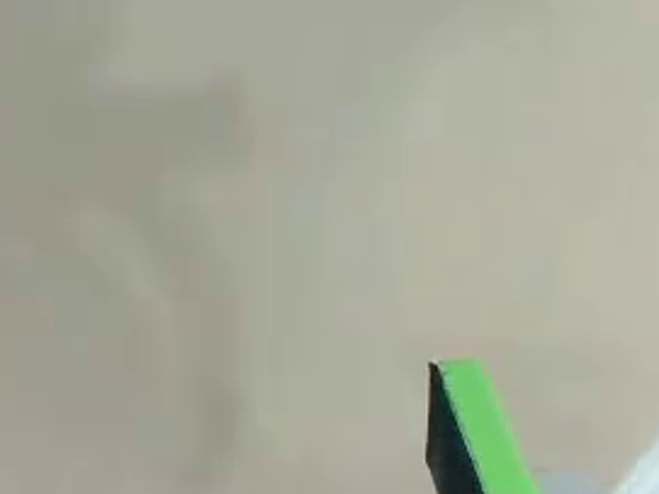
### How far would I have to move to get from point (76, 173) to point (302, 66) in a straight line in cm?
8.3

### Point (302, 66) further away than point (524, 400)?
Nope.

### Where along the depth axis is point (351, 400), counting from the camera in cm?
34.4

### Quick one: depth of point (154, 210) in cm?
28.7

### Point (212, 251) or point (404, 397): which one is nearer the camera?
point (212, 251)

